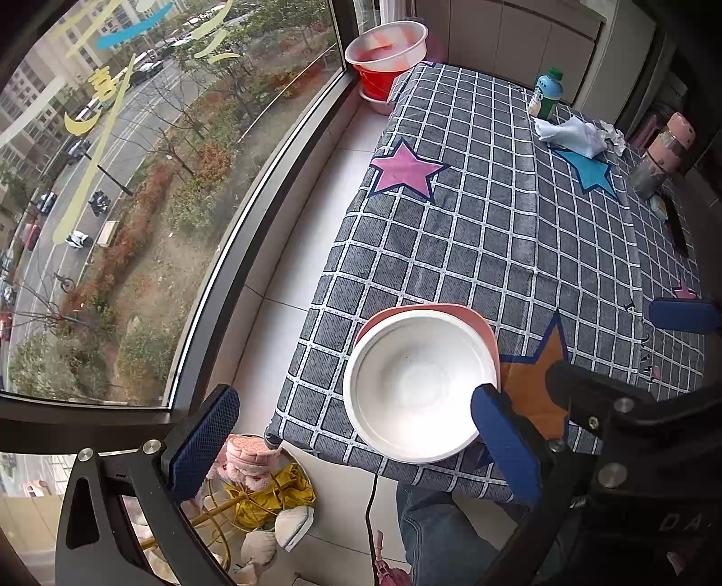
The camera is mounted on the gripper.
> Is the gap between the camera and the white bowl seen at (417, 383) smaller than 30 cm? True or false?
true
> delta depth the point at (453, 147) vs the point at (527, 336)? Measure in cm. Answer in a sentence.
The distance from the camera to the point at (453, 147) exceeds that to the point at (527, 336) by 7.8 cm.
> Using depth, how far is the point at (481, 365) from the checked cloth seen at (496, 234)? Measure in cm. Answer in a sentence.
From the point at (481, 365) to the checked cloth seen at (496, 234) it is 17.9 cm.
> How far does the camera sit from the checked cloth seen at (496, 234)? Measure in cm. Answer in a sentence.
The checked cloth seen at (496, 234) sits 30.2 cm from the camera.
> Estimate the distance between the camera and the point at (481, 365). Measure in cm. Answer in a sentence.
The camera's distance to the point at (481, 365) comes out to 21.1 cm.
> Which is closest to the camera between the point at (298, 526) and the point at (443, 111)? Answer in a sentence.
Comparing how far the point at (298, 526) and the point at (443, 111) are from the camera, the nearer is the point at (443, 111).
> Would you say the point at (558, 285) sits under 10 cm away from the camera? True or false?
false
